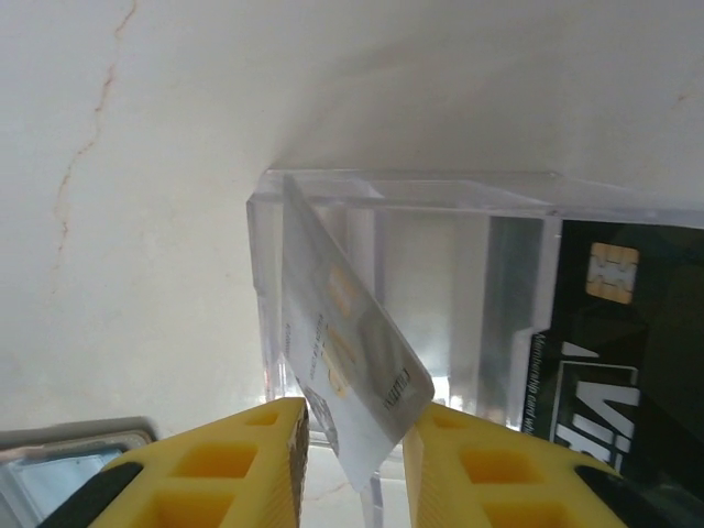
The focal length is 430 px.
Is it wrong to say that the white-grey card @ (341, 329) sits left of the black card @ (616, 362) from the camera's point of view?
No
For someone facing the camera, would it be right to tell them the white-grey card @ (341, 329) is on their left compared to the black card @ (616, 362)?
No
